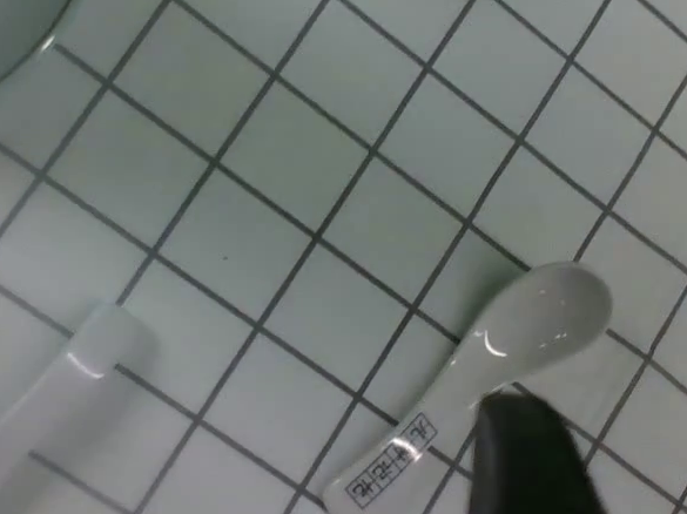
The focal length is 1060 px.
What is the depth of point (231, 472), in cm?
38.6
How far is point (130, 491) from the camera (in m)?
0.375
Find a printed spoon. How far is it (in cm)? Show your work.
Pixel: (479, 377)
Edges: (329, 513), (594, 273)
Apparent span = √((594 - 329)² + (513 - 273)²) = 358 px
Real span ≈ 13.2 cm
Distance = focal length · real span / apparent span = 1060 · 13.2 / 358 = 39.1 cm
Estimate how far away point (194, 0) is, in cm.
38.6
